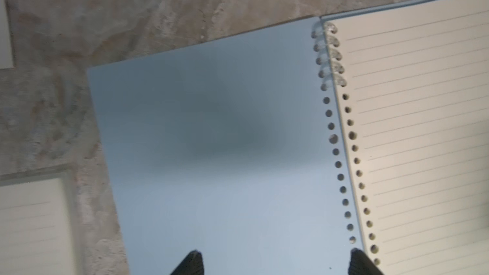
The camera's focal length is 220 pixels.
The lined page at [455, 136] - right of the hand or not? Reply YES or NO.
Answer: YES
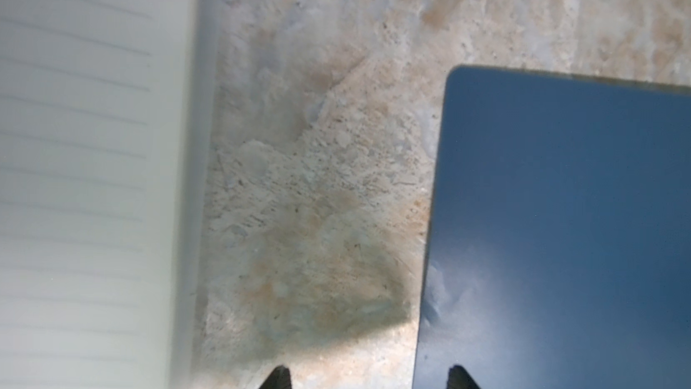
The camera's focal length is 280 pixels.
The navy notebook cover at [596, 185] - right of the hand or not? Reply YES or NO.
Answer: YES
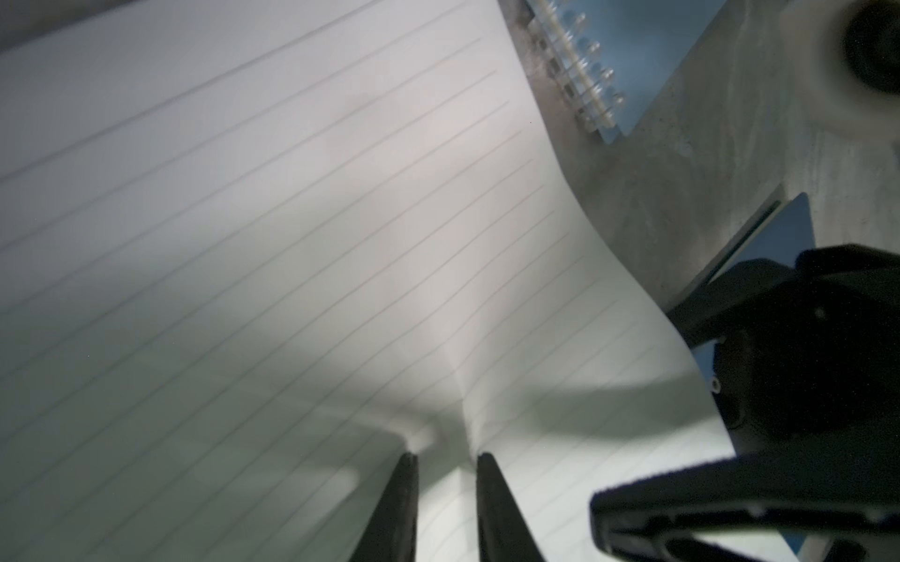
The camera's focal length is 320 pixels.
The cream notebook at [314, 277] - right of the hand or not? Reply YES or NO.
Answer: NO
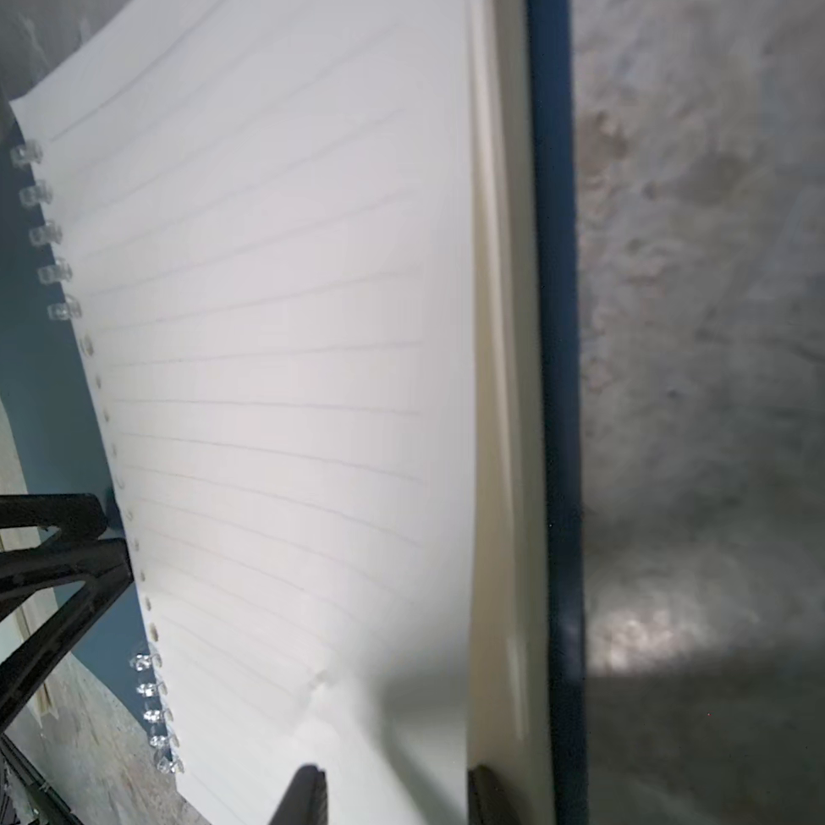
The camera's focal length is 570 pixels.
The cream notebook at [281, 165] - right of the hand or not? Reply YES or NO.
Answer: NO
